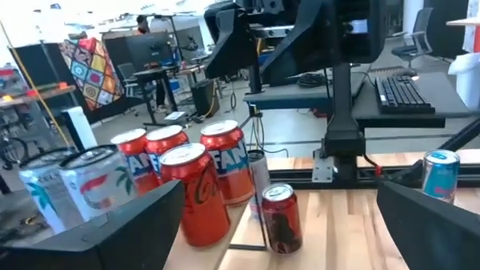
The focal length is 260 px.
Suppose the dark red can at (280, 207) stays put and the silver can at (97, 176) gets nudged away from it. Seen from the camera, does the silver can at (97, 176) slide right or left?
left
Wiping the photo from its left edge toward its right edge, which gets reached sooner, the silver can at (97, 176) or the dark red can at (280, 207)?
the silver can
